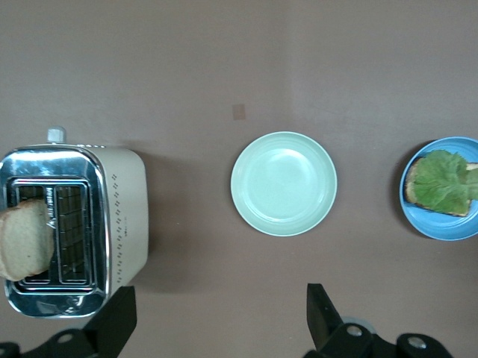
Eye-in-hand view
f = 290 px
Distance of the toast slice at 27,247 from the lens?
Options: 3 inches | 7 inches | 15 inches | 2 inches

15 inches

Which of the toaster at 90,186 or the plate at 284,175 is the shorter distance from the camera?
Options: the plate | the toaster

the toaster

Looking at the picture, what's the actual width of the plate at 284,175?
Options: 4 inches | 8 inches | 1 inch | 2 inches

8 inches

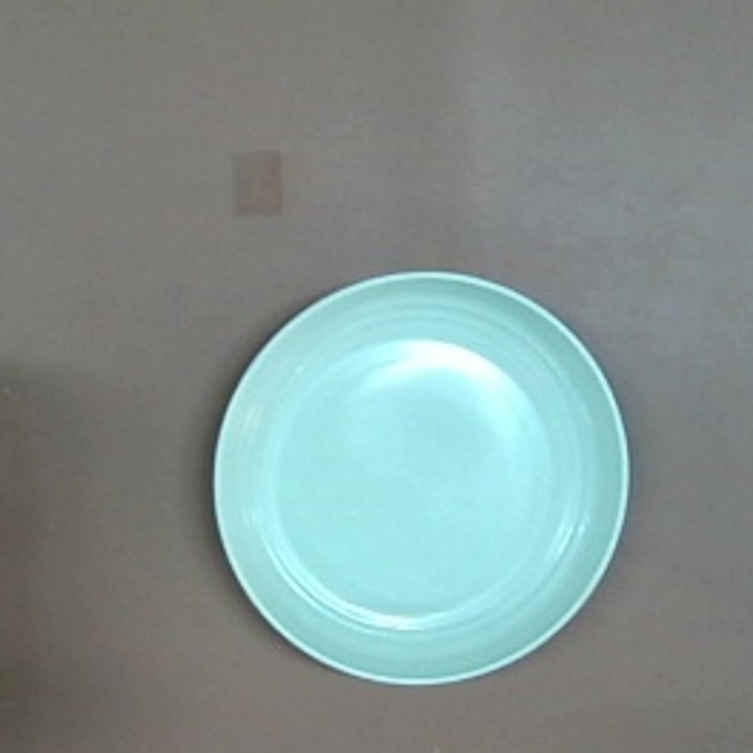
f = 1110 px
Distance of the plate at 419,470 from the lens?
Options: 22 inches | 15 inches

22 inches

